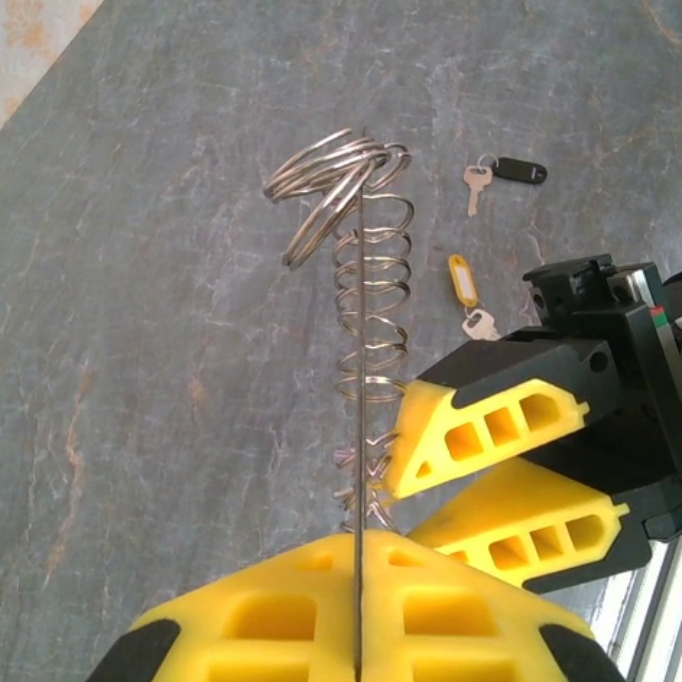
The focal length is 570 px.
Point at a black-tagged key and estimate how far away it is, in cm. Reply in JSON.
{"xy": [512, 169], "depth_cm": 51.1}
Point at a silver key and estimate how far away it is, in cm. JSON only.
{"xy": [477, 177], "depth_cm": 51.7}
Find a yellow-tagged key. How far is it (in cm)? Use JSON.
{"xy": [461, 275], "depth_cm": 47.6}
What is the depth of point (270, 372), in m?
0.473
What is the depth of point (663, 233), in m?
0.482
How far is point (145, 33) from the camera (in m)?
0.618
